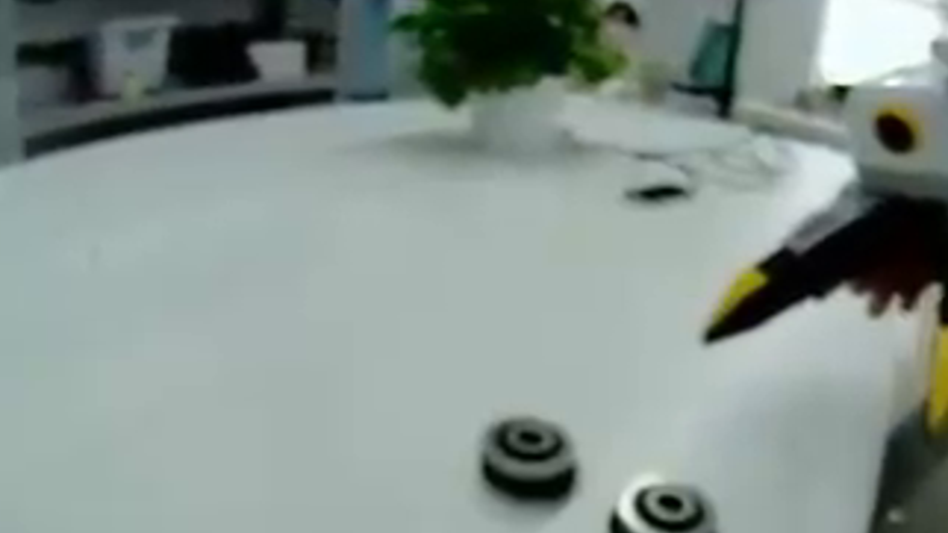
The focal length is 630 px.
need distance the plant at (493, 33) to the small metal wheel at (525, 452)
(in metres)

0.737

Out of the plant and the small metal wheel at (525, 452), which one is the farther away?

plant

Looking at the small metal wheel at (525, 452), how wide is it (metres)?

0.040

